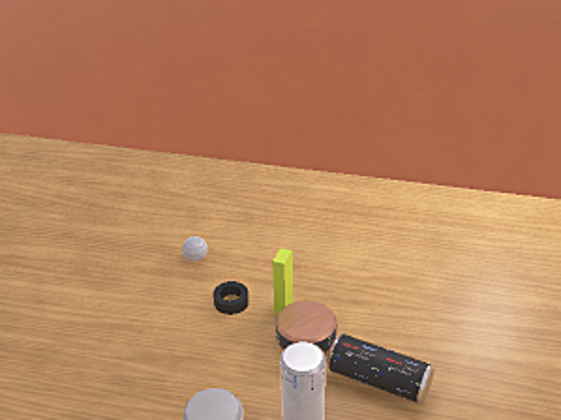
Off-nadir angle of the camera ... 53 degrees
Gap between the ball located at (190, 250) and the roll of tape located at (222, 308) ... 7 centimetres
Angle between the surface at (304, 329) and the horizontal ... 1 degree
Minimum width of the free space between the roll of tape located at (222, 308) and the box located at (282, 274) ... 4 centimetres
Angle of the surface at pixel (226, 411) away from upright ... 89 degrees
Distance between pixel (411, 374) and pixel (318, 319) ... 17 centimetres
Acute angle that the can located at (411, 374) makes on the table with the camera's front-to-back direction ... 61 degrees
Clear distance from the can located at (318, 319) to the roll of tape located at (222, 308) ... 6 centimetres
